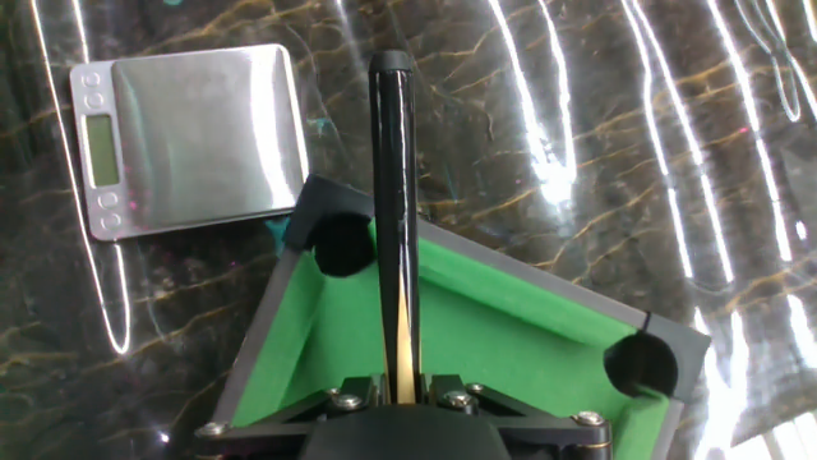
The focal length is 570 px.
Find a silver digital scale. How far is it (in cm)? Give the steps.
Position in the image: (192, 132)
Edge pixels: (81, 154), (300, 126)
Apparent size = sqrt((300 - 81)^2 + (154 - 126)^2) = 221 px
Physical size ≈ 12.5 cm
Depth = focal length * physical size / apparent size = 570 * 12.5 / 221 = 32.2 cm
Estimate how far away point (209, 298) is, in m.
0.35
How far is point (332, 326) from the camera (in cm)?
30.2
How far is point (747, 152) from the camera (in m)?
0.40
